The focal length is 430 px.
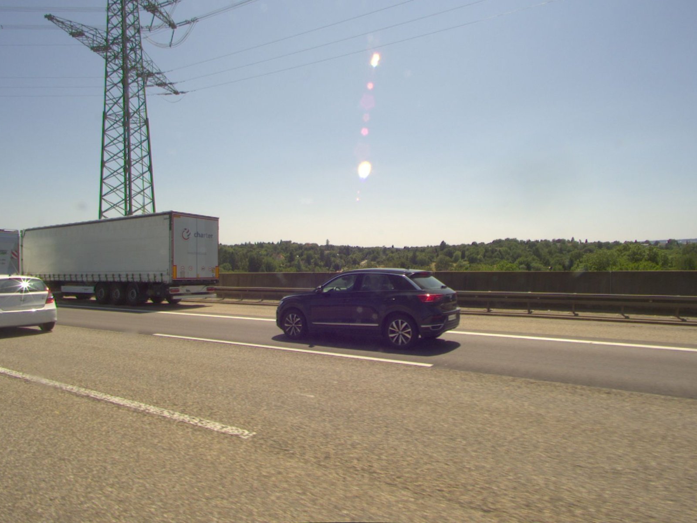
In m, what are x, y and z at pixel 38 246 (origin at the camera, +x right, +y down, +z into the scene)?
(-17.62, -0.81, 24.17)

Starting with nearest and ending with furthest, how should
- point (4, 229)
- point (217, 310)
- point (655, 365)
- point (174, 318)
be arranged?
point (655, 365)
point (174, 318)
point (217, 310)
point (4, 229)

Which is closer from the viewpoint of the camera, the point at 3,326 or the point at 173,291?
the point at 3,326

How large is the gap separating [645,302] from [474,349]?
7.52 metres

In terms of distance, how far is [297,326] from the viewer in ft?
31.3

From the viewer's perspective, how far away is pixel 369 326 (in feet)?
27.8

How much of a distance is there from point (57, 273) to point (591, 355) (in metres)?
25.3

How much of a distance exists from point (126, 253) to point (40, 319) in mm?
9472

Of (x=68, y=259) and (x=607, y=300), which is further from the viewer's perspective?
(x=68, y=259)

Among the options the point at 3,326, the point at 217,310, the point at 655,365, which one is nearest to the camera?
the point at 655,365

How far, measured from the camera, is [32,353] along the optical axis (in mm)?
8147

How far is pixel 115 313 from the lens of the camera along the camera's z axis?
52.0 ft

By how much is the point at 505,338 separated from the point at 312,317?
14.2 feet

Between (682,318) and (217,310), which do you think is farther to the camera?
(217,310)

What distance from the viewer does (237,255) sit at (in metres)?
20.1

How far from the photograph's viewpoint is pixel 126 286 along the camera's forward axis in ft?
65.0

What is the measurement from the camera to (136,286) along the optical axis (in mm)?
19414

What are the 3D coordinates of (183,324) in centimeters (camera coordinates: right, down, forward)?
(-482, 177, 1240)

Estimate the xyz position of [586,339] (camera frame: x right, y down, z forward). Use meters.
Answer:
(5.35, 1.68, 9.61)

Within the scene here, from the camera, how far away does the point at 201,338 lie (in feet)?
32.7

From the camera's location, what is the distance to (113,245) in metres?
20.2

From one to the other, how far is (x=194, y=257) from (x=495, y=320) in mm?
12388

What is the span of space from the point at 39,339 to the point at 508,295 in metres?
13.3
